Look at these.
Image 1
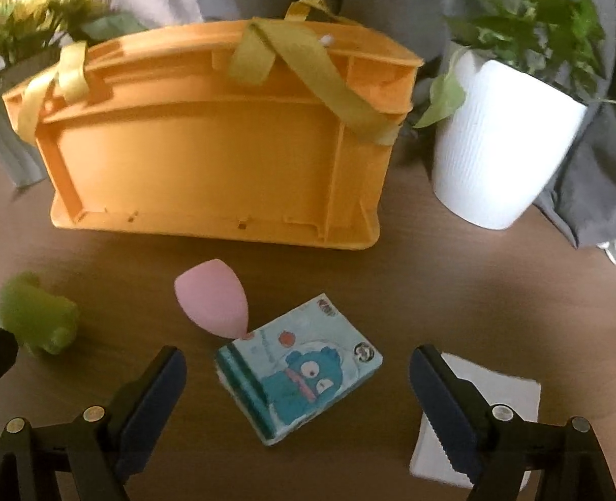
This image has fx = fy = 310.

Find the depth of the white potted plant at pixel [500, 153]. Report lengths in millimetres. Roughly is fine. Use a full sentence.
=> The white potted plant at pixel [500, 153] is at a depth of 210 millimeters.
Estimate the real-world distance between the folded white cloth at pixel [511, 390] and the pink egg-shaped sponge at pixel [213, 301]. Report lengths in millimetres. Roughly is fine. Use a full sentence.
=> Taking depth into account, the folded white cloth at pixel [511, 390] and the pink egg-shaped sponge at pixel [213, 301] are 192 millimeters apart.
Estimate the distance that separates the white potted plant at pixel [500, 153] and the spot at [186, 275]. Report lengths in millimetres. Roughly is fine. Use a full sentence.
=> The real-world distance between the white potted plant at pixel [500, 153] and the spot at [186, 275] is approximately 247 millimeters.
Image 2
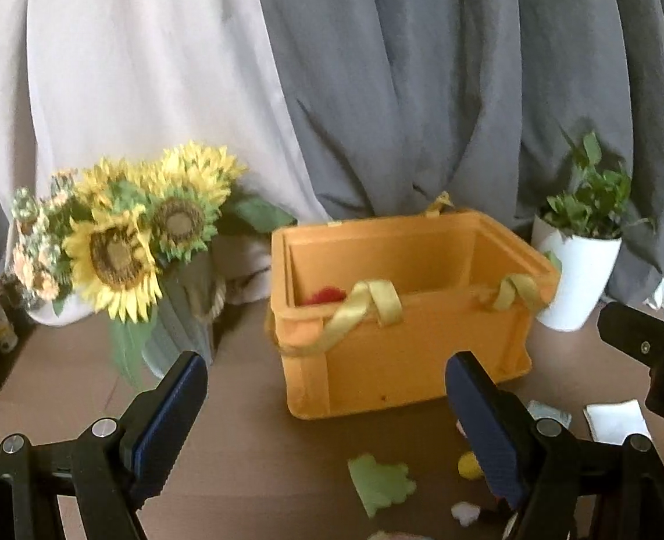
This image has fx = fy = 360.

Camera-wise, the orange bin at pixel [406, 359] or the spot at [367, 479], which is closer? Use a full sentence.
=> Measured from the camera, the closer of the orange bin at pixel [406, 359] and the spot at [367, 479] is the spot at [367, 479].
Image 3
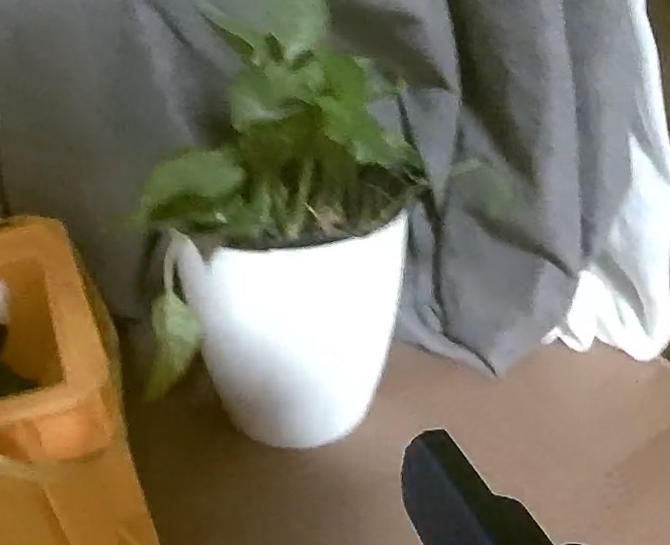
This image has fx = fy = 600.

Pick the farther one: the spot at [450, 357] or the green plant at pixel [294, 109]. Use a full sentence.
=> Between the spot at [450, 357] and the green plant at pixel [294, 109], the object deeper in the scene is the spot at [450, 357].
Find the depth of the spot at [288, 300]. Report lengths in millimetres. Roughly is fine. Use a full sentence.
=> The camera sees the spot at [288, 300] at a depth of 300 millimeters.
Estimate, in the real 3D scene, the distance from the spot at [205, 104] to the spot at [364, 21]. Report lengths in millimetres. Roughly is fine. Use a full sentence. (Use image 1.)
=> Between the spot at [205, 104] and the spot at [364, 21], the distance is 230 millimeters.
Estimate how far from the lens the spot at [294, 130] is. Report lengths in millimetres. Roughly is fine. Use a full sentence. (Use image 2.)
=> The spot at [294, 130] is at a depth of 501 millimeters.
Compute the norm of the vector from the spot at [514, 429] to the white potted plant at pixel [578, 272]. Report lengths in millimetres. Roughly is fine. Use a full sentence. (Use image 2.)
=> Taking depth into account, the spot at [514, 429] and the white potted plant at pixel [578, 272] are 417 millimeters apart.
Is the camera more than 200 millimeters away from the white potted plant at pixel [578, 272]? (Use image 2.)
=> Yes.
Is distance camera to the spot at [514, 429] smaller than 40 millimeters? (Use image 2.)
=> No.
